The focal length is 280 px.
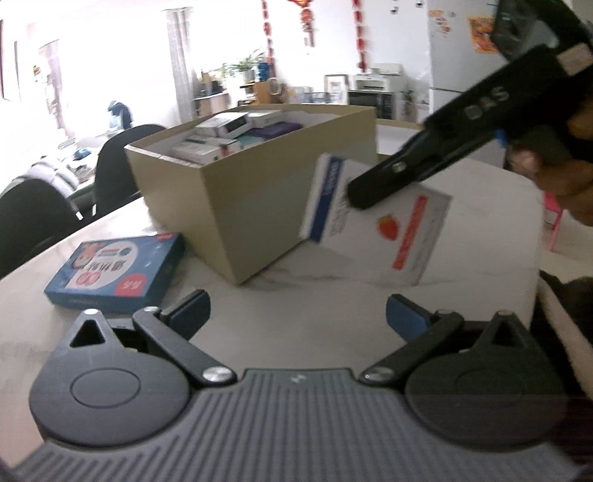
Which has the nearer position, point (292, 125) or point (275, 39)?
point (292, 125)

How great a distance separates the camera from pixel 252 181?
0.216 m

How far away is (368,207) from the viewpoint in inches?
5.80

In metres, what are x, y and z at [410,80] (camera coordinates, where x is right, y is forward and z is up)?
(0.918, 1.897, 1.233)

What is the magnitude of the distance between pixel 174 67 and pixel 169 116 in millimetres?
904

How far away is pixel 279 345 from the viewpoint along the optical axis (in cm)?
19.1

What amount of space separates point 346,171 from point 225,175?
0.091 metres

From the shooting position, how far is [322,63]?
8.313 ft

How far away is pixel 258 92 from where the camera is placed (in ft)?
10.283

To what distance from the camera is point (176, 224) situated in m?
0.298

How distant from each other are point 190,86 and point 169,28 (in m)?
1.226

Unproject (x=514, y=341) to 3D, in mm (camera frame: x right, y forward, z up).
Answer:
(73, 66, -37)

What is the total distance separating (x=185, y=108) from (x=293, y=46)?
246.9cm

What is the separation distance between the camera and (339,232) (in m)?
0.167

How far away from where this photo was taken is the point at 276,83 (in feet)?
10.188

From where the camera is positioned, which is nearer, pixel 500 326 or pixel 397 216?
pixel 500 326

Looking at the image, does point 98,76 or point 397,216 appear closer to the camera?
point 397,216

